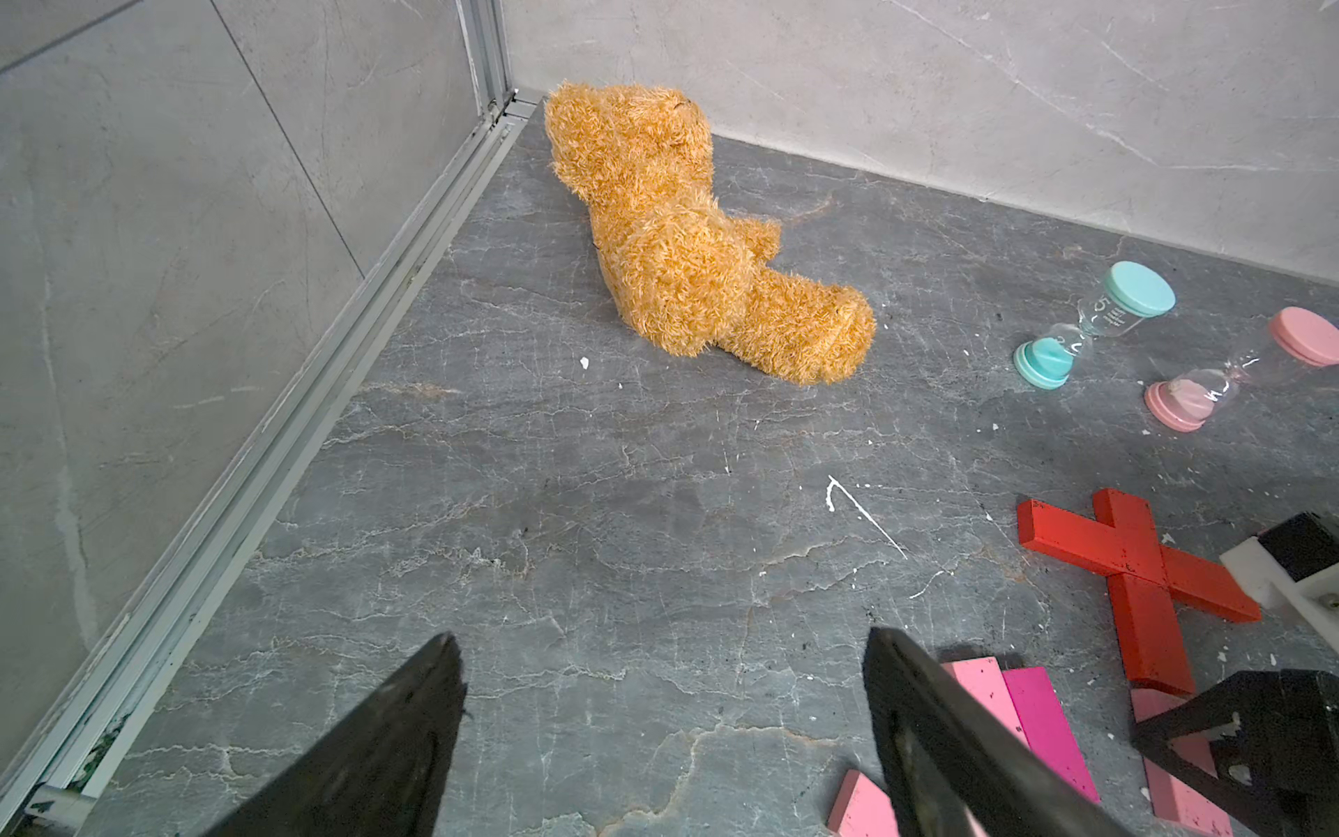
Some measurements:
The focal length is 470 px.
Question: Does the red block at [1155, 658] fit in 1.6 cm of space side to side?
A) Yes
B) No
Answer: B

Question: depth from camera for the pale pink block at [1178, 803]
A) 50.1 cm
B) 24.7 cm
Answer: B

Question: Which one's further back, the red block at [1155, 658] or the teddy bear at [694, 286]?
A) the red block
B) the teddy bear
Answer: A

Question: What's the 3D distance the pale pink block at [1178, 803] to the teddy bear at [694, 286]?
A) 36.1 cm
B) 50.8 cm
C) 71.3 cm
D) 25.7 cm
Answer: A

